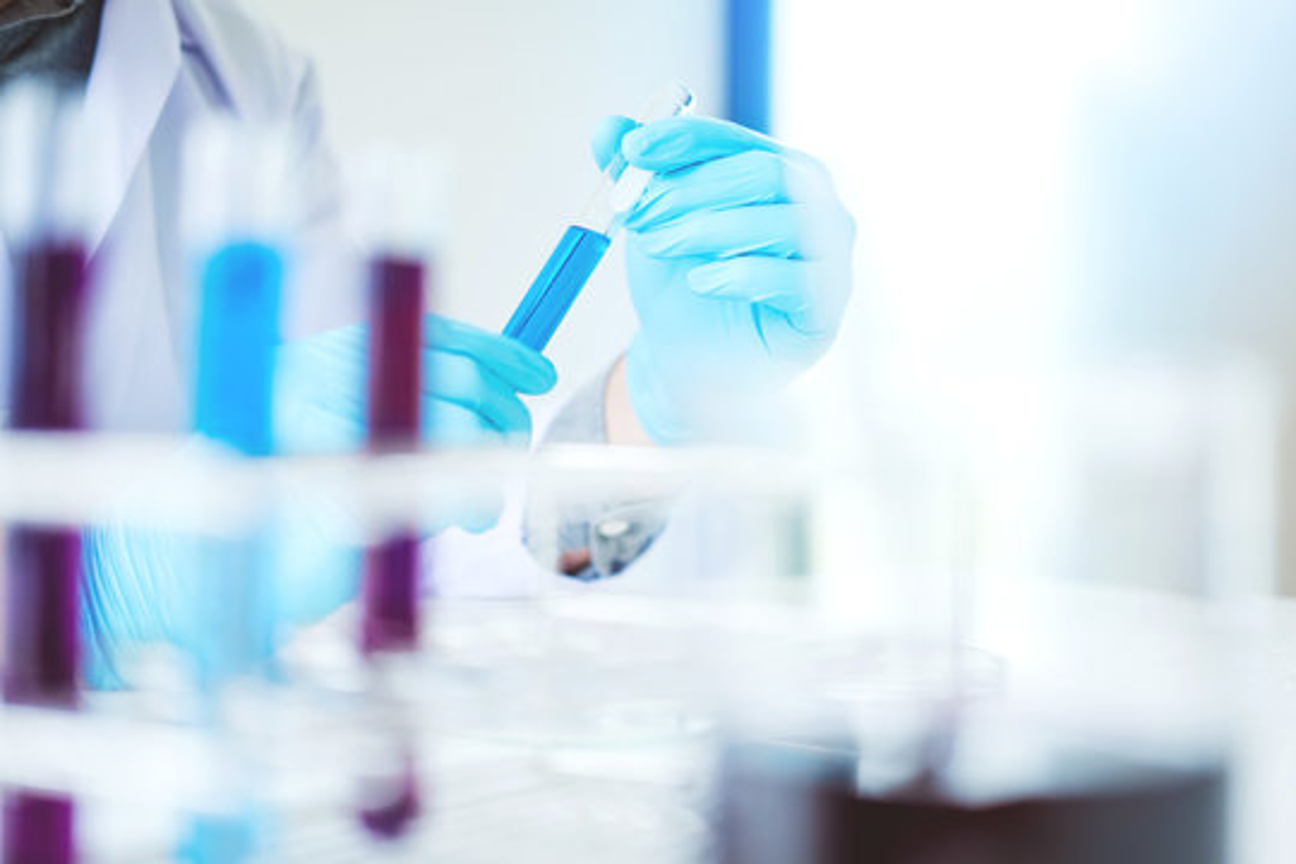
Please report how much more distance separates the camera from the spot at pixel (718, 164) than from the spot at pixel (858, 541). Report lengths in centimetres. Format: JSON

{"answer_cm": 44.6}

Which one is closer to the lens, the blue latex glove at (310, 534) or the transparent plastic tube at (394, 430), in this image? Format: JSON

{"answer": "transparent plastic tube"}

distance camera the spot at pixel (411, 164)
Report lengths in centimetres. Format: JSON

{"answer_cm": 52.4}

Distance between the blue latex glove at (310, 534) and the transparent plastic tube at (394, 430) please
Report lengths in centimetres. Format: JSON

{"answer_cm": 13.7}

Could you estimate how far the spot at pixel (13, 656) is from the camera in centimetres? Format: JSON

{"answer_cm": 45.3}

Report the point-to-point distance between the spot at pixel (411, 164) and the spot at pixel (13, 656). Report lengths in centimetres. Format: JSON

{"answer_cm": 16.0}

